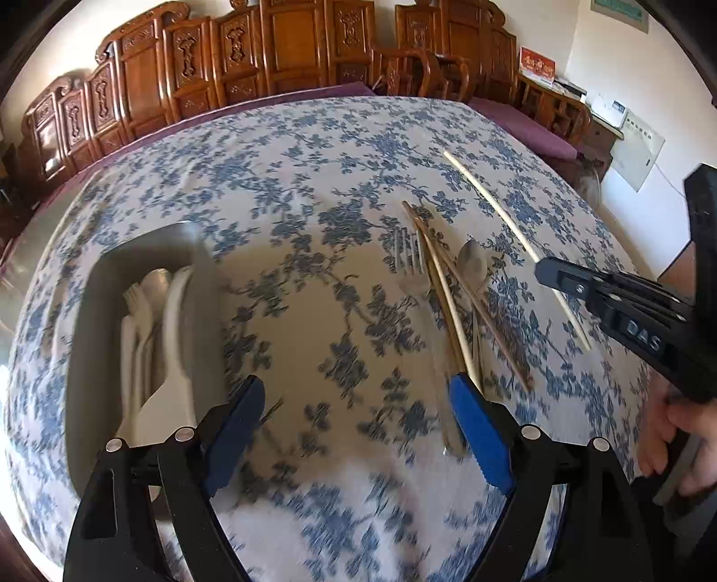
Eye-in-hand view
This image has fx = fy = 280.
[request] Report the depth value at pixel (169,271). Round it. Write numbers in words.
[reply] Eight inches
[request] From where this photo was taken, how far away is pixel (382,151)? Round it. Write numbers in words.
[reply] Thirteen inches
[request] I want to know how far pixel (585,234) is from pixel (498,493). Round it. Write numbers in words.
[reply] Fourteen inches
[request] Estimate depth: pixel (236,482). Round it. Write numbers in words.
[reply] Five inches
